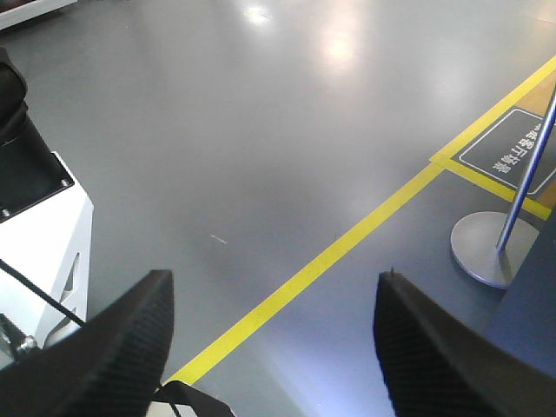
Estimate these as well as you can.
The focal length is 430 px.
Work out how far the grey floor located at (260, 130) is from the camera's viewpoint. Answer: around 1.84 m
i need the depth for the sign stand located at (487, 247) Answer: around 1.27 m
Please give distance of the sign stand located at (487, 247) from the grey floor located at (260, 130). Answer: around 0.99 m
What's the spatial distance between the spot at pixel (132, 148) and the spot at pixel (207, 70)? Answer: around 0.67 m
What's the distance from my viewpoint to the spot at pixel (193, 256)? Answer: around 1.39 m
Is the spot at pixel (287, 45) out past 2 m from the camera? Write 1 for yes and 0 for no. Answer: 1
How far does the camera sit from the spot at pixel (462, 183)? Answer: around 1.50 m
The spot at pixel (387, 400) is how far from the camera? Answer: around 1.03 m
